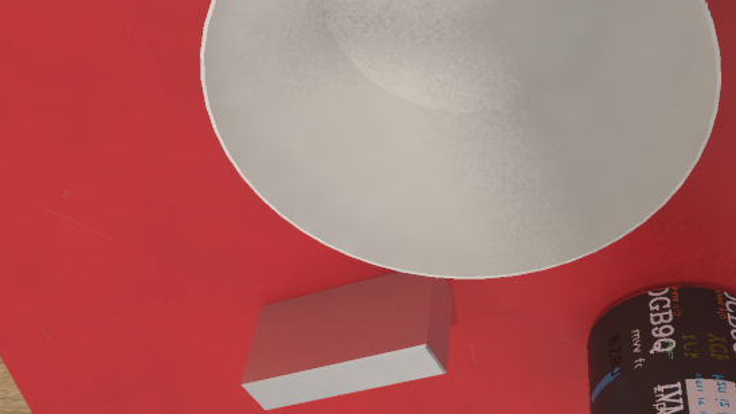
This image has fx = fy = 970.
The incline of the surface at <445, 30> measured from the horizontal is 0 deg.
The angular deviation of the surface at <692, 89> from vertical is 14 deg.
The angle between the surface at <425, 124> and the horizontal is 50 deg.
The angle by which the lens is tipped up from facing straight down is 45 deg.
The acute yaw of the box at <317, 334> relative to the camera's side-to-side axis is 27 deg.
